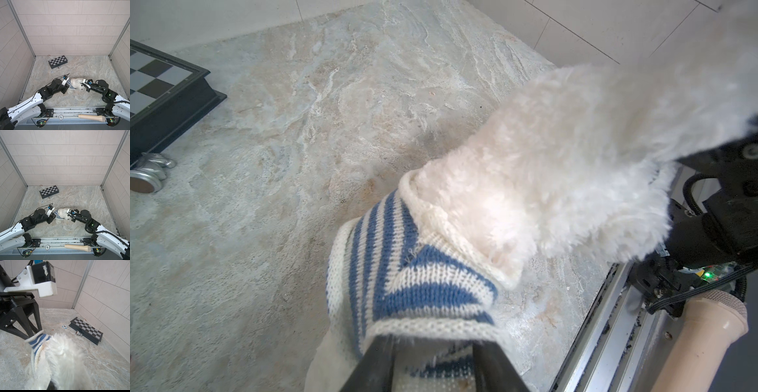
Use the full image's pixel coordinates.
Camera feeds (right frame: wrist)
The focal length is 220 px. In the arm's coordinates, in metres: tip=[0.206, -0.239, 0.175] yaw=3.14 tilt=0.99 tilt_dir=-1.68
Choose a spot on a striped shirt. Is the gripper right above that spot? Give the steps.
Striped shirt: pixel (402, 271)
Going straight down, the gripper lands at: (430, 335)
Error right in the image ≈ -0.014 m
Error up in the image ≈ 0.023 m
Image right, in the arm's axes = (cos(yaw), sin(yaw)) = (cos(3.14), sin(3.14)) = (-1.000, 0.002)
Image up, in the arm's axes = (-sin(yaw), cos(yaw)) = (-0.002, -1.000)
Move = error right × image right + error up × image up = -0.014 × (-1.000, 0.002) + 0.023 × (-0.002, -1.000) = (0.014, -0.023) m
New position = tip + move = (0.206, -0.239) + (0.014, -0.023) = (0.220, -0.262) m
Distance to move = √(0.014² + (-0.023)²) = 0.027 m
Lined up (within 0.02 m)? 0.027 ≥ 0.02, so no
